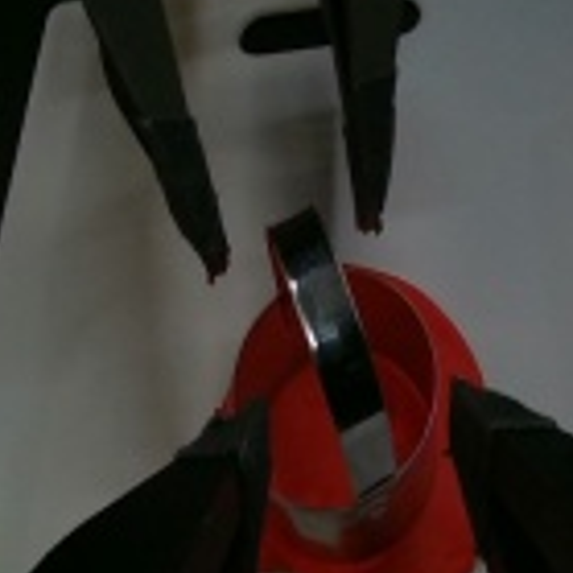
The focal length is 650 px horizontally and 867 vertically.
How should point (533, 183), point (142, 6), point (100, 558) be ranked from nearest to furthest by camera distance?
point (100, 558), point (142, 6), point (533, 183)

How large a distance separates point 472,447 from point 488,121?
0.157 m

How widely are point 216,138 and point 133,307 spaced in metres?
0.067

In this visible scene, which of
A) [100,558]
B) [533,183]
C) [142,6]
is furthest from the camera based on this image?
[533,183]

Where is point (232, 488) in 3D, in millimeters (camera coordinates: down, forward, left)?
(25, 106, 9)

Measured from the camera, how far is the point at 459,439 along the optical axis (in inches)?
5.30

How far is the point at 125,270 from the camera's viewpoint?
25.2 centimetres

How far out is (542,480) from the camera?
0.307 ft

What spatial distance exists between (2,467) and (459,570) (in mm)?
153

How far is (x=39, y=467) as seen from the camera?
8.67 inches

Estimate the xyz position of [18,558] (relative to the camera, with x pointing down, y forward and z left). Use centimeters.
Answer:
(6.5, 20.7, 8.5)

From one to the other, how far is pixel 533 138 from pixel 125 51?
16.2cm

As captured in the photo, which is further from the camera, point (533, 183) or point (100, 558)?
point (533, 183)

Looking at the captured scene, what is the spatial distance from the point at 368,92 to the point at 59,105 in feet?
0.584

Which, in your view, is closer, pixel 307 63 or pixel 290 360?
pixel 290 360

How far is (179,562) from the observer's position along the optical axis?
0.081 m

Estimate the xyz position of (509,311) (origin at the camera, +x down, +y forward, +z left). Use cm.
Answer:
(0.6, 21.9, -7.7)

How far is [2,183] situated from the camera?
0.927 feet

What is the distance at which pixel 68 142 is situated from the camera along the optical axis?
0.943ft

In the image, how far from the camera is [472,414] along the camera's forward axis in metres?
0.124

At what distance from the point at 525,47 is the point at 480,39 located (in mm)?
19

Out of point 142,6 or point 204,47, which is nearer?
point 142,6

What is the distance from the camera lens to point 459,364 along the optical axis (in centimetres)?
20.3
